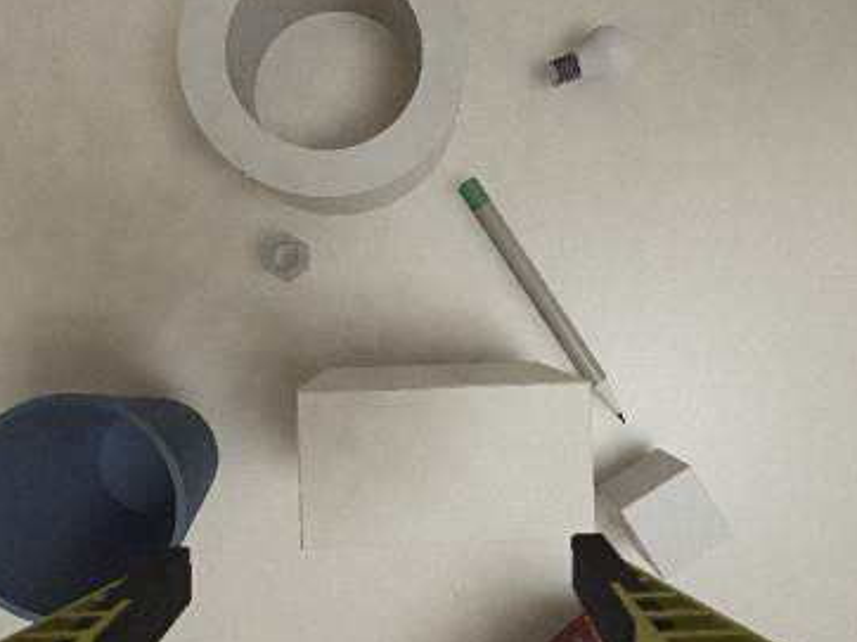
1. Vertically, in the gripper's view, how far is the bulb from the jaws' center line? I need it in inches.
6.4 inches up
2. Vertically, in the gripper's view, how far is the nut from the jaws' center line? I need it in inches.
3.3 inches up
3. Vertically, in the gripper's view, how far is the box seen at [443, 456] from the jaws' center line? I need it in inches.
0.3 inches up
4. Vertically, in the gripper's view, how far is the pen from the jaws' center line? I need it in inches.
2.5 inches up
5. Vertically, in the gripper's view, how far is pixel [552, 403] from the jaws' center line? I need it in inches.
1.0 inches up
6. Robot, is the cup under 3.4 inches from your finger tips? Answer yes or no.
No
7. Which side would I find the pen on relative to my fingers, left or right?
Right
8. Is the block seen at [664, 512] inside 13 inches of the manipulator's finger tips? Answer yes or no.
Yes
